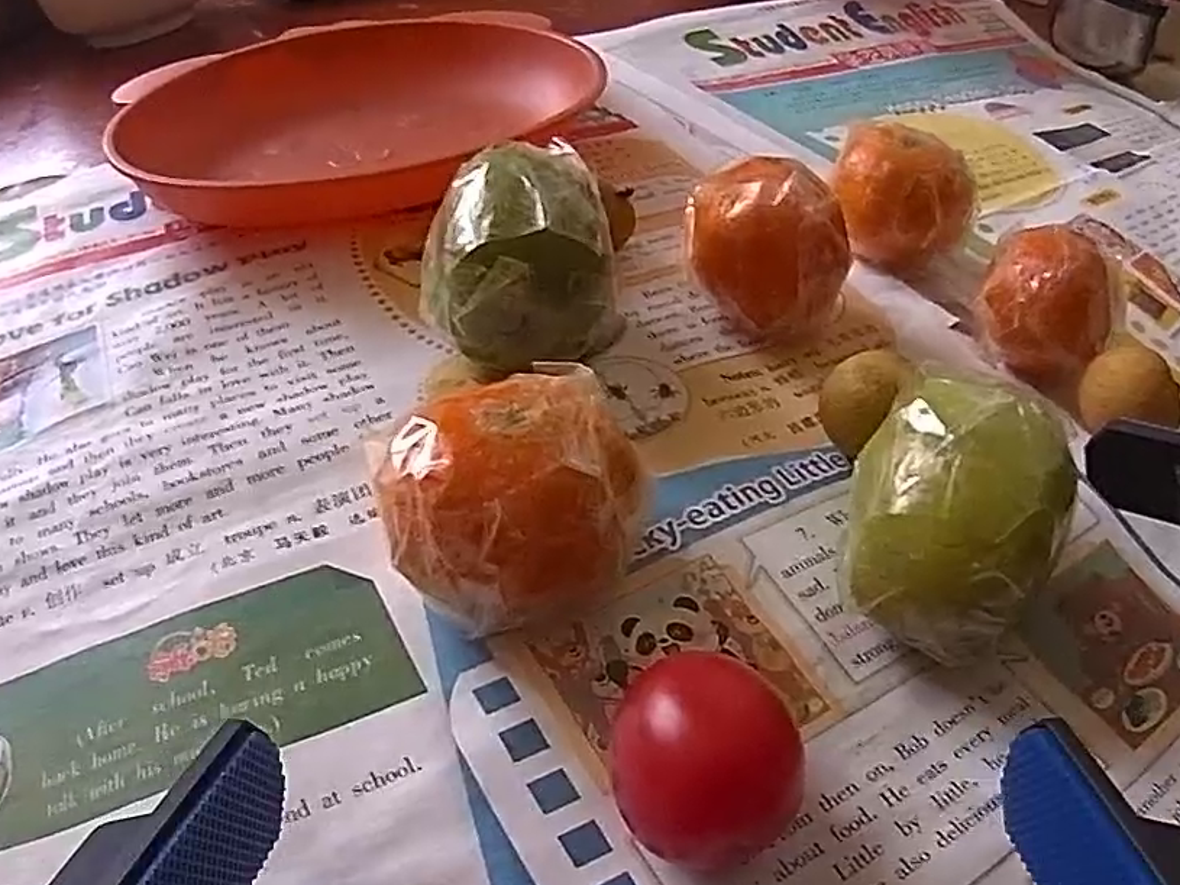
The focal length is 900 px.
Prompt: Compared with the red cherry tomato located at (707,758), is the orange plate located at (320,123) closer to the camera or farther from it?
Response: farther

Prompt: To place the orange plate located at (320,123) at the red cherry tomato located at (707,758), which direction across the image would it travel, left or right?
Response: right

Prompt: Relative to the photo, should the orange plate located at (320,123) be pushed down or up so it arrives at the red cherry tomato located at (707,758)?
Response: down

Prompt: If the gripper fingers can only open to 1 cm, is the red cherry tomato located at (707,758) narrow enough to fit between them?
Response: No.

